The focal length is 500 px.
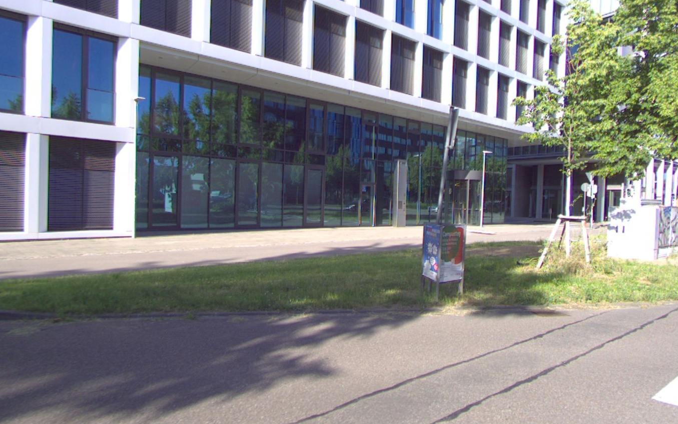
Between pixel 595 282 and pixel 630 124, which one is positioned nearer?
pixel 595 282

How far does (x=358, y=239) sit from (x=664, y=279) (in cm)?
1118

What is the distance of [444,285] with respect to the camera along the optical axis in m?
8.99

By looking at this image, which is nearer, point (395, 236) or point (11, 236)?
point (11, 236)

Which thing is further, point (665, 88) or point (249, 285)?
point (665, 88)

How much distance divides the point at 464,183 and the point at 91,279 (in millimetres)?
29267

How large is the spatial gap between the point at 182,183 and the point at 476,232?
1557 centimetres

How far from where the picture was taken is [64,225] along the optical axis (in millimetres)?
15298

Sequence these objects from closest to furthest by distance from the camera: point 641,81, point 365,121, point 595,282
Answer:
point 595,282, point 641,81, point 365,121

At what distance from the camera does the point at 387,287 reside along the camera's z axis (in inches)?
350

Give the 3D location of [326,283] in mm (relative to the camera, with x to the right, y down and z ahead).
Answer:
(-236, 1290, 9372)

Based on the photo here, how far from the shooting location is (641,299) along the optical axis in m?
8.46

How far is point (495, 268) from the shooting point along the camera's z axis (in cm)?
1098

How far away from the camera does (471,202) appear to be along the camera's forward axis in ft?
112

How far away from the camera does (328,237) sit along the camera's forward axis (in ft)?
65.7

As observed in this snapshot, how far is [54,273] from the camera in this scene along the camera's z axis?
10.1m

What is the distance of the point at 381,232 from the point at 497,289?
599 inches

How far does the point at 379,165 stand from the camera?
29.7m

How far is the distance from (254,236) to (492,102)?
2072 cm

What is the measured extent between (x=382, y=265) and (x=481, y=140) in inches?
1047

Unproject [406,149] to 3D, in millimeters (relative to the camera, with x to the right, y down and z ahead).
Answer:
(4014, -3650, 30298)

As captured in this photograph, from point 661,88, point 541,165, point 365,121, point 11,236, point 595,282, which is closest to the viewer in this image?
point 595,282

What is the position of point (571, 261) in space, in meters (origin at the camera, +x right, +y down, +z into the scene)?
(4.74, 0.97, 10.56)
